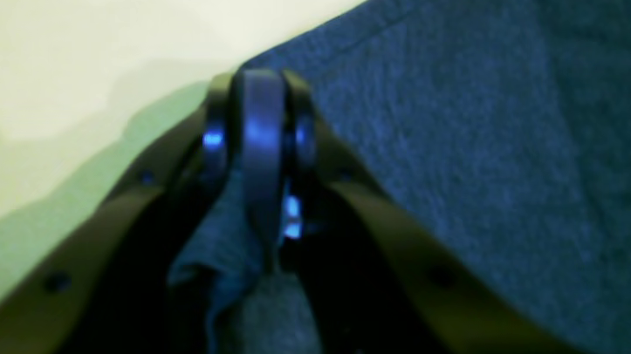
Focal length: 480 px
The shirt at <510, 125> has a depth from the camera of 7.8 inches.
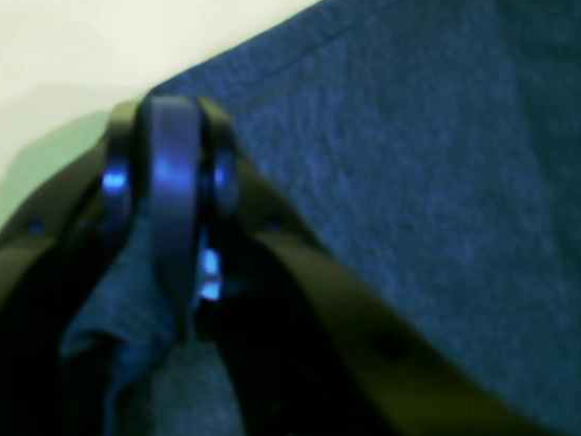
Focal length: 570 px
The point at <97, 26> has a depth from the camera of 4.9 inches.
